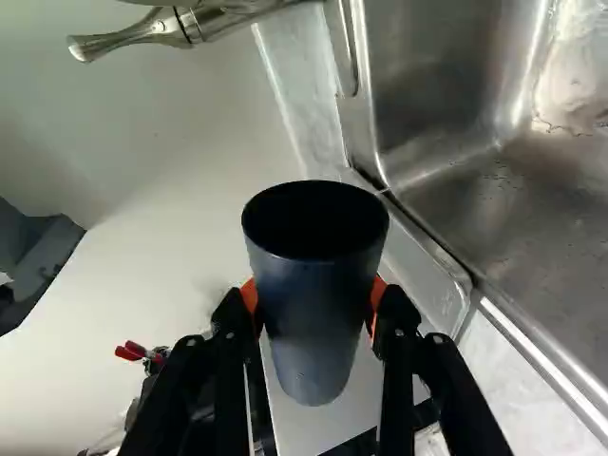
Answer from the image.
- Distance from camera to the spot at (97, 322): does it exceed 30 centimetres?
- Yes
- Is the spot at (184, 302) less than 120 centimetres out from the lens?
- Yes
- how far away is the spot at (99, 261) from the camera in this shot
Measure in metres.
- Maybe 0.472 metres.
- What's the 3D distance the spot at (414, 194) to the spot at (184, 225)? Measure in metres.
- The distance is about 0.447 metres.
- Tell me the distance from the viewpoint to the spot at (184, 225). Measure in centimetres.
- Around 48.2 centimetres.
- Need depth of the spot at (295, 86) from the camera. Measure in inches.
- Depth: 14.4 inches.
